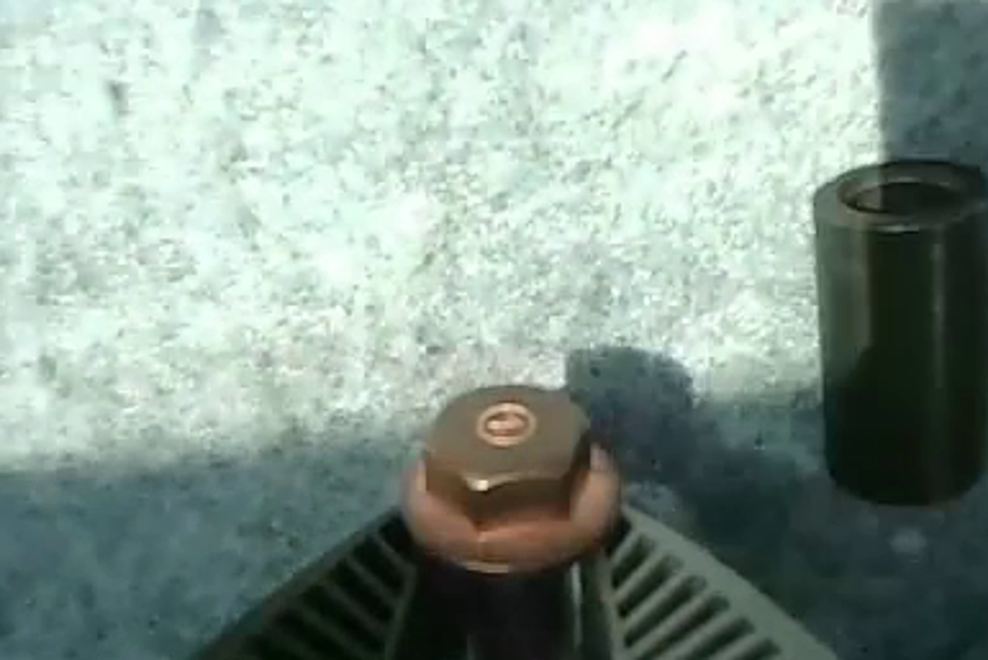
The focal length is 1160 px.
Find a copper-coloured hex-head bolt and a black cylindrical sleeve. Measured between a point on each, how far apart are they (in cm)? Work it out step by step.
Copper-coloured hex-head bolt: at (504, 466), depth: about 11.2 cm
Black cylindrical sleeve: at (902, 330), depth: about 11.3 cm
Offset across the image: about 4.1 cm
Depth offset = 11.3 - 11.2 = 0.1 cm
Distance = sqrt(offset across the image^2 + depth offset^2) = sqrt(4.1^2 + 0.1^2) = 4.1 cm
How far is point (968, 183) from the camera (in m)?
0.112
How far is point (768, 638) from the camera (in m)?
0.097
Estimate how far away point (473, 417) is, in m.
0.117
